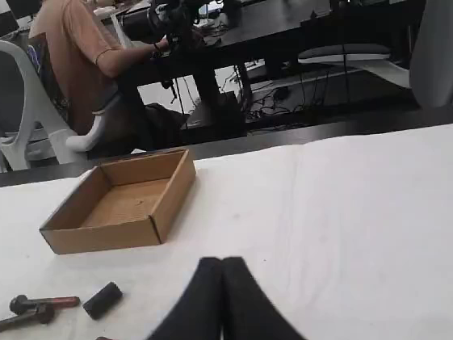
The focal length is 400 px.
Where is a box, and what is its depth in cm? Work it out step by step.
Position in the image: (127, 203)
Edge pixels: (53, 214), (185, 194)
Size in the image = √((185 − 53)² + (214 − 194)²) = 134 px
True size ≈ 16.5 cm
Depth = focal length × true size / size in the image = 400 × 16.5 / 134 = 49.3 cm
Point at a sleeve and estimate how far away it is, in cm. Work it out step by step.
Position in the image: (89, 34)
Edge pixels: (74, 41), (99, 20)
Size in the image = √((99 − 74)² + (41 − 20)²) = 33 px
True size ≈ 11.8 cm
Depth = focal length × true size / size in the image = 400 × 11.8 / 33 = 143.0 cm
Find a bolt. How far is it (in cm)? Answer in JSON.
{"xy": [42, 315], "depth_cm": 37.6}
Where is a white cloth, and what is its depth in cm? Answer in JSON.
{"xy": [354, 230], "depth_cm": 36.6}
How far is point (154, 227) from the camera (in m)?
0.43
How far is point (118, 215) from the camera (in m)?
0.51
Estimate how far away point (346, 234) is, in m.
0.36
